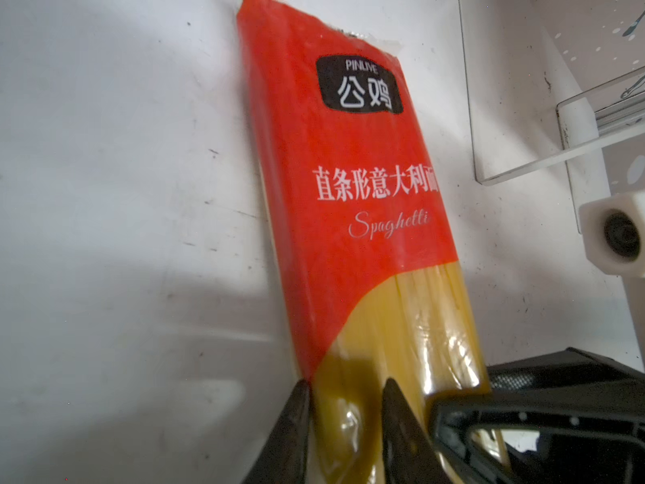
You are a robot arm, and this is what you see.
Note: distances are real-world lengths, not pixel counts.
Q: Tell me the distance between the spot at pixel (622,69) and the spot at pixel (127,367).
A: Around 0.935 m
Q: Compare the depth of the spot at pixel (434,303) and the spot at pixel (622,69). Which is farther?
A: The spot at pixel (622,69)
Q: Of the spot at pixel (26,259) and the spot at pixel (191,99), which lies nearer to the camera?
A: The spot at pixel (26,259)
Q: quick q: the spot at pixel (127,367) under 0.2 m from the cam? (Y/N)
A: Y
Q: Tell me how far into the scene the spot at pixel (210,300) sits, measured from the camera.
A: Around 0.097 m
Q: Along the viewing direction, how far away is the spot at pixel (308,76)?
A: Around 0.101 m
